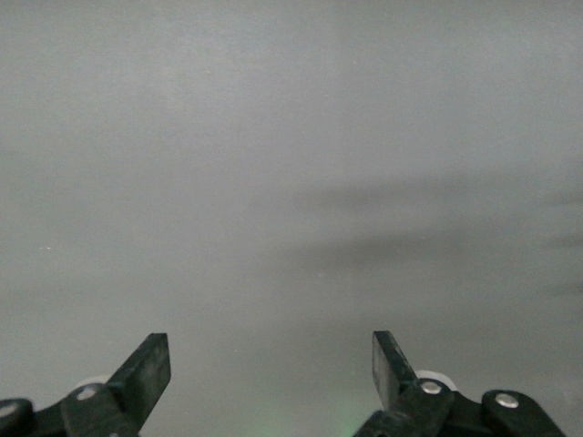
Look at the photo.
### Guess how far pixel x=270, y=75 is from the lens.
~43.9 cm

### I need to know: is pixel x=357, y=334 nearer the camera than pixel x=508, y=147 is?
no

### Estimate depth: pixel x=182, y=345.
~55.3 cm

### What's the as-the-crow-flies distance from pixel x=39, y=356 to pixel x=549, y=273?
~80.1 cm

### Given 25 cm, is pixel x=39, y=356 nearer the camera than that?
no

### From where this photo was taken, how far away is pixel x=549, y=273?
~53.0 cm

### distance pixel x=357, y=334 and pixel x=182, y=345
~27.6 cm

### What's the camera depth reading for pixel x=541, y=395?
~59.9 cm

